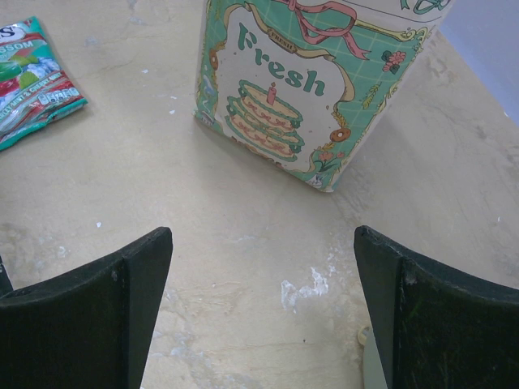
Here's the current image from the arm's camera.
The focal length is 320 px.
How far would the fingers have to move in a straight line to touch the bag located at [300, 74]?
15.5 cm

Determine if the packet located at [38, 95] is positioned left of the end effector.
yep

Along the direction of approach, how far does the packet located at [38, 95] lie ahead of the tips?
23.4 cm

